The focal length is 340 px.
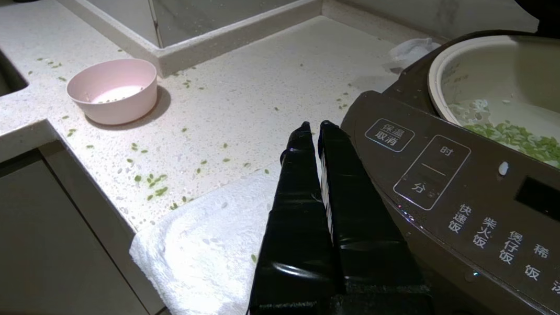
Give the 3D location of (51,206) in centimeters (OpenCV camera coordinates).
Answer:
(-37.8, 8.2, 57.2)

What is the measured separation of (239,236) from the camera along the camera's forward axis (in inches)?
12.39

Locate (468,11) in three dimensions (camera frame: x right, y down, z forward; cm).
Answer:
(31.7, -24.5, 54.0)

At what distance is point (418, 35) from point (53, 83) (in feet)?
1.952

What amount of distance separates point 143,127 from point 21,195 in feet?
0.859

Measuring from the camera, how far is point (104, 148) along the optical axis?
16.14 inches

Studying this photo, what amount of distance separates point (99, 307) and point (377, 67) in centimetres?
80.6

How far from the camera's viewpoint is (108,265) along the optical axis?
2.424ft

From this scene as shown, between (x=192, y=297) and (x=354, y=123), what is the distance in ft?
0.645

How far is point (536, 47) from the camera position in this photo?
0.299 m

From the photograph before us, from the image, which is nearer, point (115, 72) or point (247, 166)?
point (247, 166)

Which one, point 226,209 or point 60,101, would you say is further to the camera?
point 60,101

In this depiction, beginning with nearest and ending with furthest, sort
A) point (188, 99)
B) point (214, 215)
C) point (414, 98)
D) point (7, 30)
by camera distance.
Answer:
1. point (414, 98)
2. point (214, 215)
3. point (188, 99)
4. point (7, 30)

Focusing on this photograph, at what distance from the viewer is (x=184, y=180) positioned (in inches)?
14.59

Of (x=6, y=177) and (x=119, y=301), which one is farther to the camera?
(x=119, y=301)

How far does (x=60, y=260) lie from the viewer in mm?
651

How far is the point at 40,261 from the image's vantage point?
2.050ft

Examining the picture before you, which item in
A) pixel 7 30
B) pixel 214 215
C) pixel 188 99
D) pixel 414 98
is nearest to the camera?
pixel 414 98

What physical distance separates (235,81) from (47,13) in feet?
1.635

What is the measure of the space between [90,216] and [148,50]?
0.328 m

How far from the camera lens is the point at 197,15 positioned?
54.4 centimetres

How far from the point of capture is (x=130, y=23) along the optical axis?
0.574m

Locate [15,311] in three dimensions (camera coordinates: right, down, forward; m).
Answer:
(-0.499, 0.292, 0.661)
